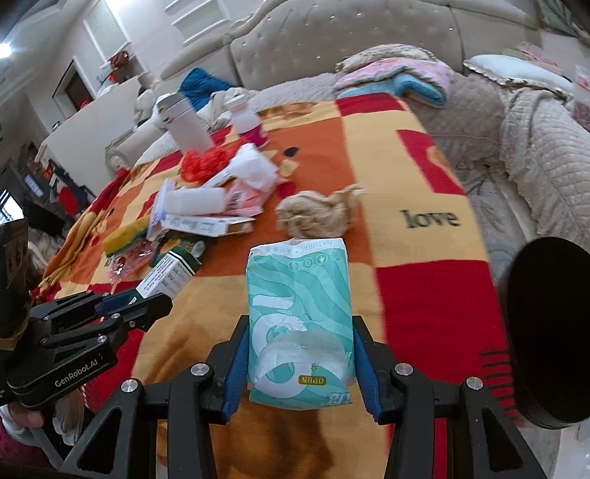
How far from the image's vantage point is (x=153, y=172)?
2.006 feet

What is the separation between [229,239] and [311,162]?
6.00 inches

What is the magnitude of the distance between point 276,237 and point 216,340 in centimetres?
11.9

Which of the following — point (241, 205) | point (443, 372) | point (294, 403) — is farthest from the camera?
point (241, 205)

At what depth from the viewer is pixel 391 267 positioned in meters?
0.19

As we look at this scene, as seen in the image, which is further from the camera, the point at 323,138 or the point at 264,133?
the point at 264,133

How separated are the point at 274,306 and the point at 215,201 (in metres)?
0.19

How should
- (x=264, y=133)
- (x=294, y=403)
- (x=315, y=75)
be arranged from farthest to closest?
(x=315, y=75)
(x=264, y=133)
(x=294, y=403)

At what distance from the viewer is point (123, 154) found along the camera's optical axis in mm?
1389

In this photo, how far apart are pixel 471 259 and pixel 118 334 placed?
27.1 cm

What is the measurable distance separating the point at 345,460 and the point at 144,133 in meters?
2.12

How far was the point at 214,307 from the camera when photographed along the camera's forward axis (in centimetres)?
22.2

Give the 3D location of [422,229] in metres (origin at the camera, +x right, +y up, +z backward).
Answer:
(0.116, 0.011, -0.202)

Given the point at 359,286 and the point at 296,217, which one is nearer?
the point at 359,286

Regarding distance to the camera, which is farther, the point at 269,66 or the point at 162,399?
the point at 269,66

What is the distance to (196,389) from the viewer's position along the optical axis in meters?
0.06

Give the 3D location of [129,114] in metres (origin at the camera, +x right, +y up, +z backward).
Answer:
(-1.411, 1.118, -1.561)

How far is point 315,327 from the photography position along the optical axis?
0.326 feet

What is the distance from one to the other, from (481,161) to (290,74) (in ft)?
3.95

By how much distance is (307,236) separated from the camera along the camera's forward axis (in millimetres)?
214

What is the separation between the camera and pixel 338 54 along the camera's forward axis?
1149mm

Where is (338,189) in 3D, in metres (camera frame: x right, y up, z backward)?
(0.048, 0.056, -0.267)

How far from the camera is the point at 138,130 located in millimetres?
1531
